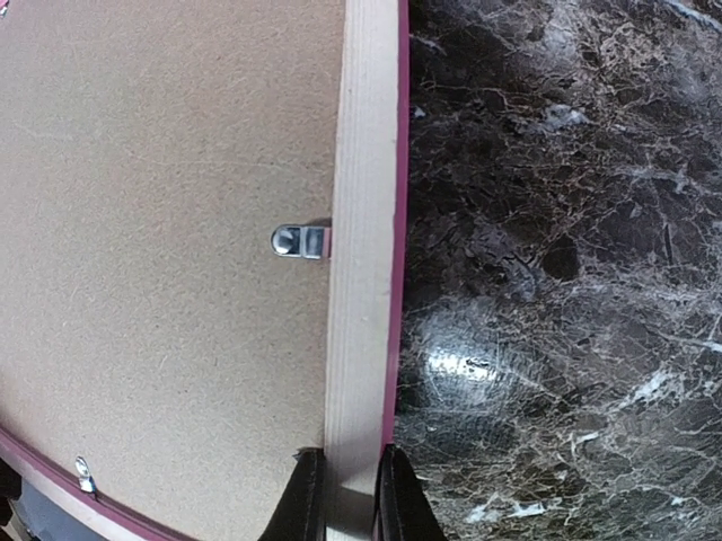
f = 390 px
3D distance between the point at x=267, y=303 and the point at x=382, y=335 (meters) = 0.063
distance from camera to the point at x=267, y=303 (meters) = 0.135
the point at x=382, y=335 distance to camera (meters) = 0.083
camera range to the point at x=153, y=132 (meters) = 0.144
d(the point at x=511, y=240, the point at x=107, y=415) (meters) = 0.205
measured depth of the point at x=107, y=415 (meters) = 0.161
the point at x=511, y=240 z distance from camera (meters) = 0.138
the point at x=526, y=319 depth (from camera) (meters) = 0.143
